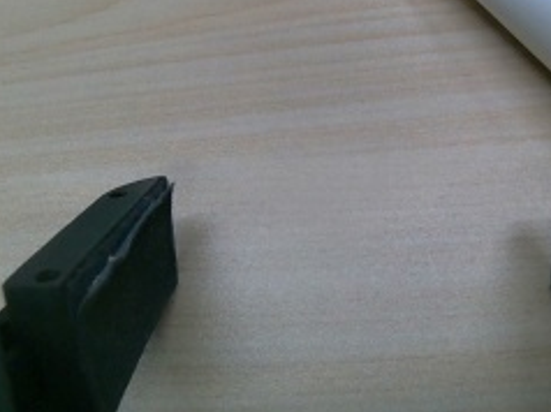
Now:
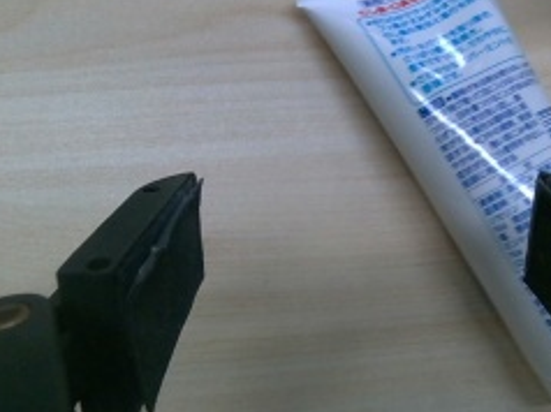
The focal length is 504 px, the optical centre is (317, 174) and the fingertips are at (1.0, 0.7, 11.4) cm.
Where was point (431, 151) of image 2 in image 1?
out of view
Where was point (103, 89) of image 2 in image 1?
[201, 56]
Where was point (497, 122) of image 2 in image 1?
out of view
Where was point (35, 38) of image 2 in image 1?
[133, 13]
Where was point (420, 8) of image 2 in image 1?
out of view
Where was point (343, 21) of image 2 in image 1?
out of view
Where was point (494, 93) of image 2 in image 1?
out of view
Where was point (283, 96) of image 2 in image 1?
[410, 51]
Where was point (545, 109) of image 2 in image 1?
out of view
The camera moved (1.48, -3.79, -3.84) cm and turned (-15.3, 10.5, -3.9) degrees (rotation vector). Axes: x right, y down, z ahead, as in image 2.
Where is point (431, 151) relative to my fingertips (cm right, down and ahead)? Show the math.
Match in image 1: out of view, so can't triangulate
Depth by eye ≈ 13.6 cm
Right of the camera = (x - centre x) · depth / focal length = (431 - 317) · 13.6 / 504 = 3.1 cm
Down from the camera = (y - centre y) · depth / focal length = (151 - 174) · 13.6 / 504 = -0.6 cm
Offset = (right, down, depth) - fingertips = (3.1, -0.6, 13.6) - (1.0, 0.7, 11.4) = (2.1, -1.3, 2.2) cm
If I closed now, would that point be between the fingertips? no
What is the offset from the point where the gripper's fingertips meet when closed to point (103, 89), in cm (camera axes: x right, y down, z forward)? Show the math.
Match in image 1: (201, 56)
Lens distortion: small
Without the rotation = (201, 56) rotated by (15.3, -10.5, 3.9) degrees = (93, -126)
Shift in y = -126 - 89 = -215 px
Pixels from centre = -126 - 174 = -300 px
Depth = (focal length · move down - pixels from centre · move ahead) / shift = (504 · (-3.79) - (-300) · (-3.84)) / (-215) = (-1910.16 - 1152) / (-215) = -3062.16 / (-215) = 14.2 cm
Right of the camera = (x - centre x) · depth / focal length = (103 - 317) · 14.2 / 504 = -6.0 cm
Down from the camera = (y - centre y) · depth / focal length = (89 - 174) · 14.2 / 504 = -2.4 cm
Offset = (right, down, depth) - fingertips = (-6.0, -2.4, 14.2) - (1.0, 0.7, 11.4) = (-7.0, -3.1, 2.8) cm
If I closed now, would that point be between the fingertips? no
